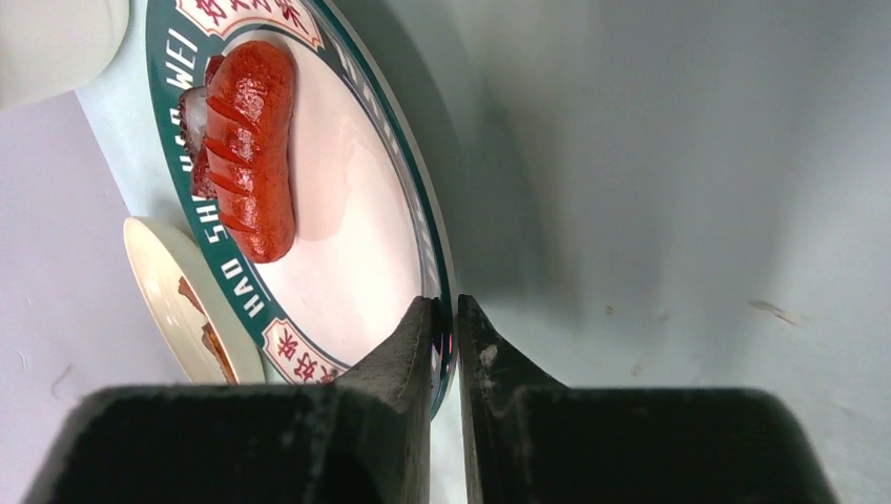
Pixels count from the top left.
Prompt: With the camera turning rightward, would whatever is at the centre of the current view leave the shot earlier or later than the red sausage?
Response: later

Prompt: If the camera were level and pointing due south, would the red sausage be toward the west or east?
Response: east

